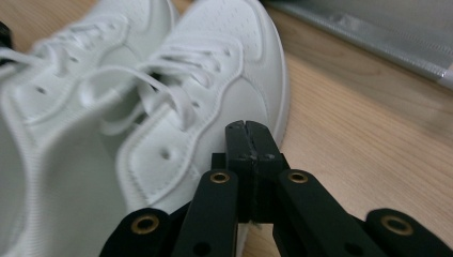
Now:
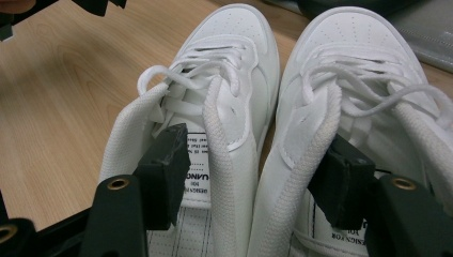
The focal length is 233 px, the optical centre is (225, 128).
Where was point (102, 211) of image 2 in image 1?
on the gripper
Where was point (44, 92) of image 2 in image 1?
out of view
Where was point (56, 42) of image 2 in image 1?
out of view
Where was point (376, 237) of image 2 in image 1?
on the gripper
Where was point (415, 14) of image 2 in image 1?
out of view
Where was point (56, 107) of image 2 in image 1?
out of view
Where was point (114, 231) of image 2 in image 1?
on the gripper
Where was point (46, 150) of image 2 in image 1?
out of view
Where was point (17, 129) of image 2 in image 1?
out of view
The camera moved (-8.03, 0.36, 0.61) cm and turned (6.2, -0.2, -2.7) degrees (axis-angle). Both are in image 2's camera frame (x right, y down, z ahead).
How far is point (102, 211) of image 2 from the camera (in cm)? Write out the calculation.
Same point in image 1: it moves with the camera, so can't triangulate
Depth ≈ 5.7 cm
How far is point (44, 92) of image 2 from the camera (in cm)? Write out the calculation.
Same point in image 1: out of view, so can't triangulate
Depth ≈ 29.2 cm
